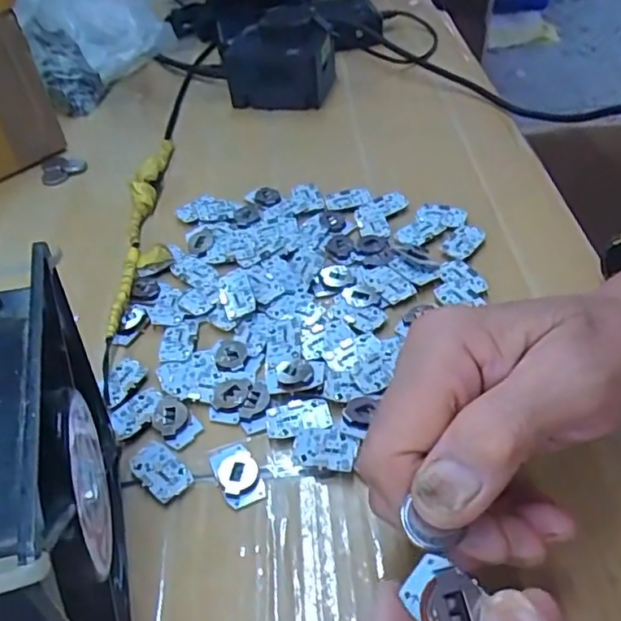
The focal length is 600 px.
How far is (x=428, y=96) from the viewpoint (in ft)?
1.64

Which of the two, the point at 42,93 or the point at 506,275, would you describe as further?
the point at 42,93

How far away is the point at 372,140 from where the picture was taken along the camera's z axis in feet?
1.56

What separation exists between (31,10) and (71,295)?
0.786ft

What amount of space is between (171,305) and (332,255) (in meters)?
0.10

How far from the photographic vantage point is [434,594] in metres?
0.16

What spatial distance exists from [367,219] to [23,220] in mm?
256

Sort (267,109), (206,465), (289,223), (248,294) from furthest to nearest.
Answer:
(267,109), (289,223), (248,294), (206,465)

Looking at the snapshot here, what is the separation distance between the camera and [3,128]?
1.435 ft

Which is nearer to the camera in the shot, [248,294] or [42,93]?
[248,294]

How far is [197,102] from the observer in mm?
520

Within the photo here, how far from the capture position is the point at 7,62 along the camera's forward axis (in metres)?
0.42

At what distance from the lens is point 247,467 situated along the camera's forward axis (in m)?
0.26

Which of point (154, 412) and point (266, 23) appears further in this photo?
point (266, 23)

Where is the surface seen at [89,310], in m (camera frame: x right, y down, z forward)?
(-0.177, 0.000, 0.480)

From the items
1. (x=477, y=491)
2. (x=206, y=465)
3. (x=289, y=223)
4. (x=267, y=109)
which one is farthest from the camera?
(x=267, y=109)

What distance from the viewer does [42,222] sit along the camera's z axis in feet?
1.48

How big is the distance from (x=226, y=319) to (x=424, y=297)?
4.27 inches

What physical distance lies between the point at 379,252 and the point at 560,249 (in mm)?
128

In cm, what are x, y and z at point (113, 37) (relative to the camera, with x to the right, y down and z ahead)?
(-16.2, -22.3, 50.9)

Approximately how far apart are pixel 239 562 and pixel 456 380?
0.12m

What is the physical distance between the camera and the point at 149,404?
0.29 m

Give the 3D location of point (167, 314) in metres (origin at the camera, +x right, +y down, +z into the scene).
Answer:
(-0.078, 0.002, 0.330)
